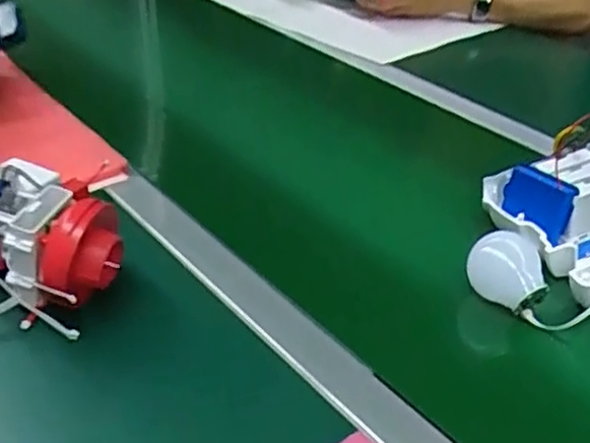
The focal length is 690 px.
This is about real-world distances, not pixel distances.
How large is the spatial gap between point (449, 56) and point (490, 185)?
0.523 metres

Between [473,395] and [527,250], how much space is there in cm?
15.8

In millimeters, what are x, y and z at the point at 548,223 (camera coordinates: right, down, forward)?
(232, 1, 617)

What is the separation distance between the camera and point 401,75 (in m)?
1.107

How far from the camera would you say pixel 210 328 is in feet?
1.847

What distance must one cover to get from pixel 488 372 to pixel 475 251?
123 mm

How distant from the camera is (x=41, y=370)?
1.828 ft

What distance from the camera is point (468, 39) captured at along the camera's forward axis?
113.4cm

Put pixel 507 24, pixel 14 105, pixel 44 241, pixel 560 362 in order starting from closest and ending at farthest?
pixel 44 241 < pixel 560 362 < pixel 14 105 < pixel 507 24

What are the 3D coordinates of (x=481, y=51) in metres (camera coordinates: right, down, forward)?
(0.326, -0.296, 1.197)

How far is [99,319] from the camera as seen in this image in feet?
1.865

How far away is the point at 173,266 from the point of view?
0.603 meters

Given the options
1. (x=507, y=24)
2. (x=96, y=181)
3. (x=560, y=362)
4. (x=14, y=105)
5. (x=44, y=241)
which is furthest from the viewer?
(x=507, y=24)

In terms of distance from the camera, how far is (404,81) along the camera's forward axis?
44.05 inches

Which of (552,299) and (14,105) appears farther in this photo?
(14,105)

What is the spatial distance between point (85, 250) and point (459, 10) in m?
0.790

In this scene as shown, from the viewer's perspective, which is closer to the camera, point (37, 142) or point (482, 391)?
point (482, 391)

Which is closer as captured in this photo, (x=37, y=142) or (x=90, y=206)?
(x=90, y=206)

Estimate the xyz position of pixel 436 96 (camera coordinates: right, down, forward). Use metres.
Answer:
(0.236, -0.209, 1.146)

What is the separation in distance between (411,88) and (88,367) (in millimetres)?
764

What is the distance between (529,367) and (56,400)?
1.305ft

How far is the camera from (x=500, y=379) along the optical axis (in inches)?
23.89

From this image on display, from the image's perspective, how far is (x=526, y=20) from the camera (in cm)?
114.1
